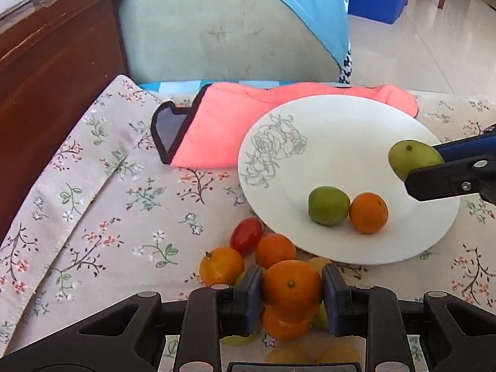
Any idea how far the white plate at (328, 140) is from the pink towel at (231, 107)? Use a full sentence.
The pink towel at (231, 107) lies at a distance from the white plate at (328, 140) of about 0.106 m.
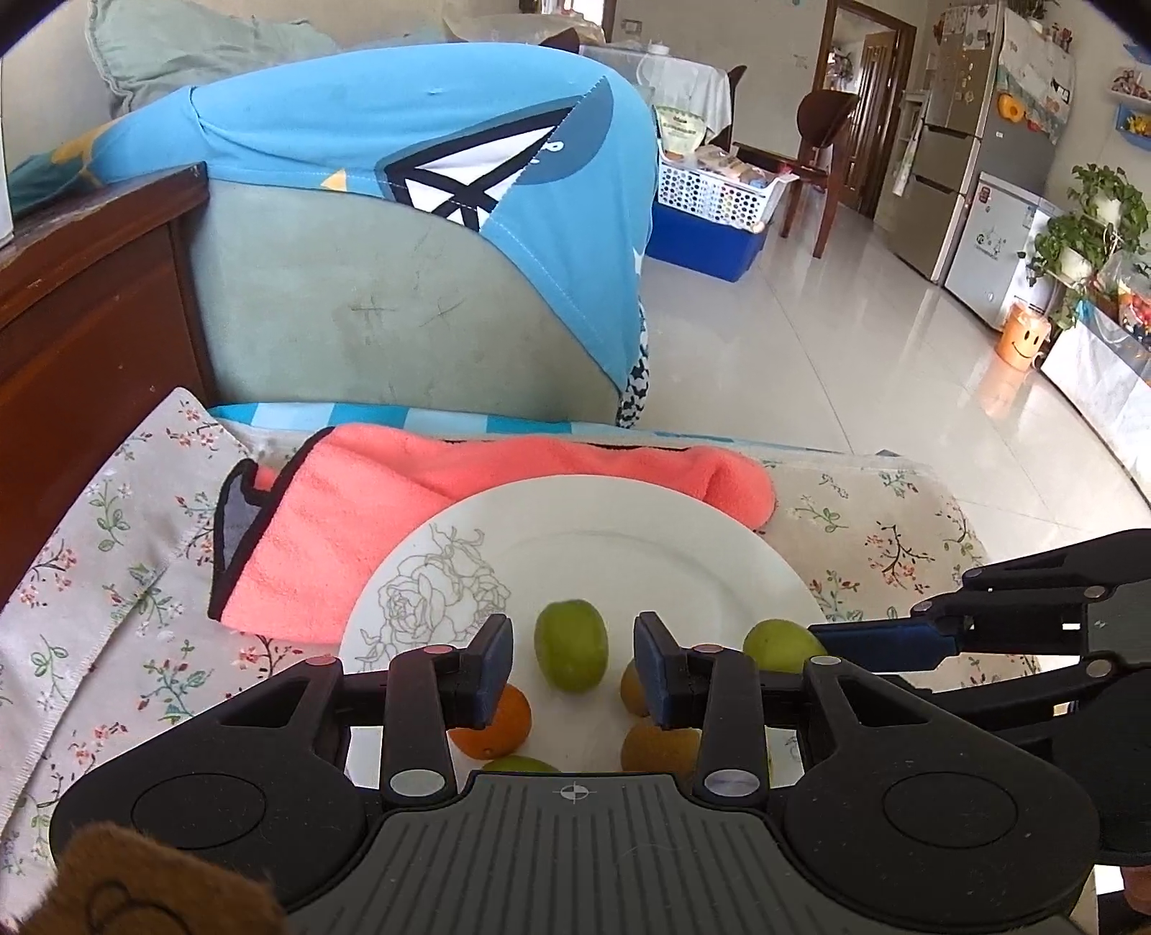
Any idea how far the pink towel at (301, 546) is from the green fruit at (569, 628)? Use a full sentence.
The green fruit at (569, 628) lies at a distance from the pink towel at (301, 546) of about 0.124 m.
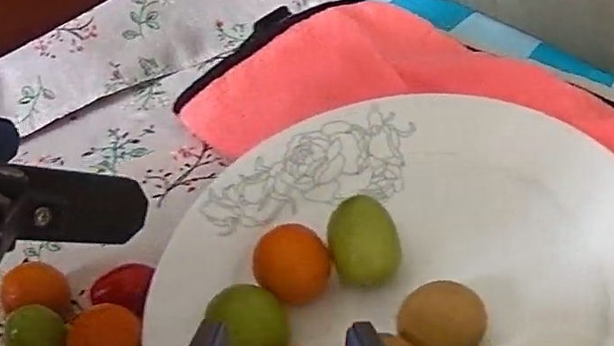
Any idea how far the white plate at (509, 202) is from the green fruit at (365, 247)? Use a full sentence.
The green fruit at (365, 247) lies at a distance from the white plate at (509, 202) of about 0.069 m.
